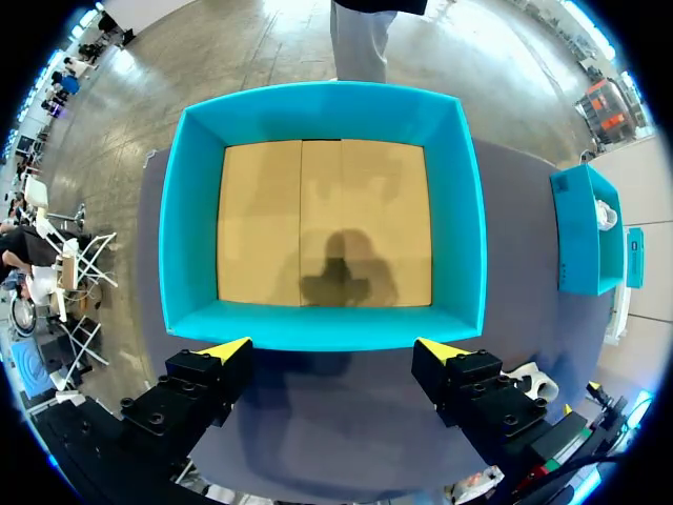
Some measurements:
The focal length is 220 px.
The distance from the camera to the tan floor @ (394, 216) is 339 millimetres.
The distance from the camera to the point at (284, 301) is 338 millimetres.
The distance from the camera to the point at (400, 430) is 343 millimetres.
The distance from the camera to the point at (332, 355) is 343 millimetres.
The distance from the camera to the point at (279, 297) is 338 millimetres.
